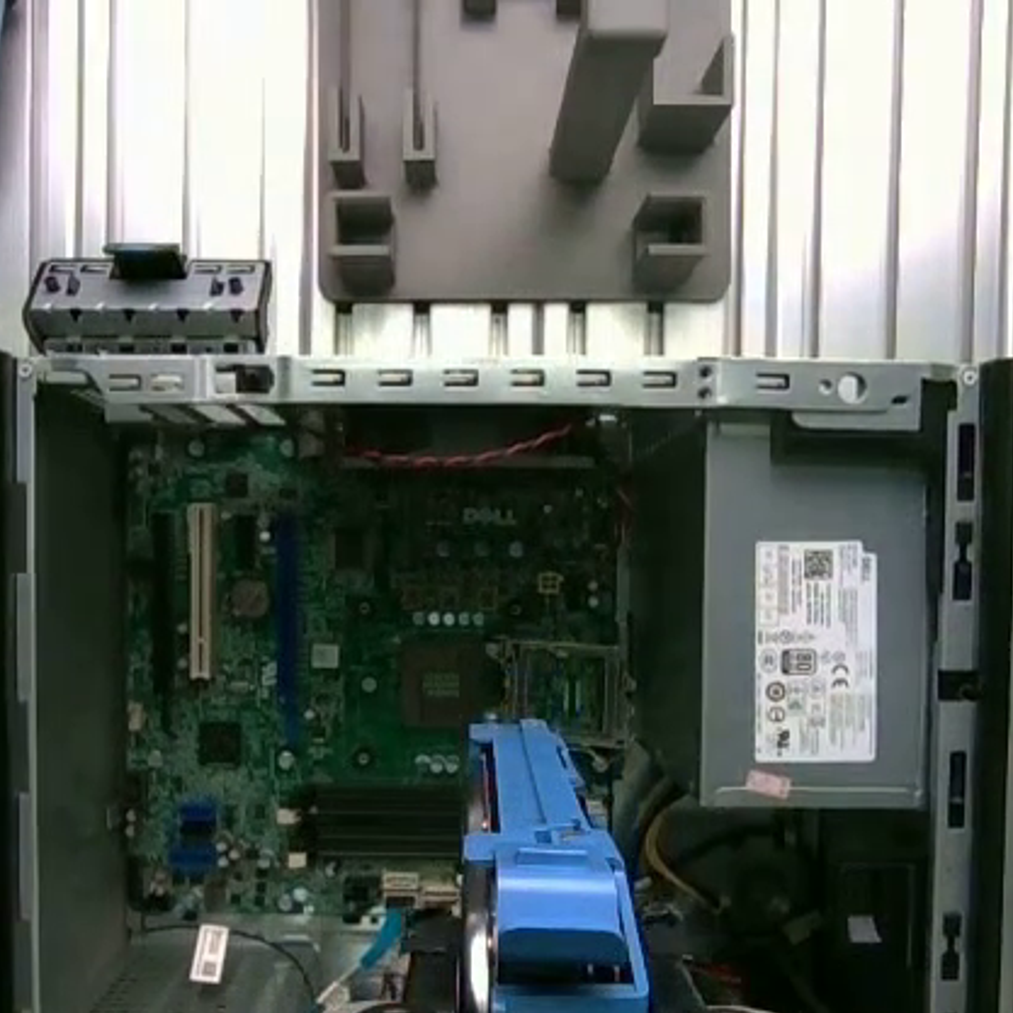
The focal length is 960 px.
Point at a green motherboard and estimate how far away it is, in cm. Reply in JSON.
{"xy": [338, 613], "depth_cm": 48.0}
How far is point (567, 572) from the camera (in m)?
0.477
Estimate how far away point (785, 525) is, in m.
0.336
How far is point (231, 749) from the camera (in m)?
0.479
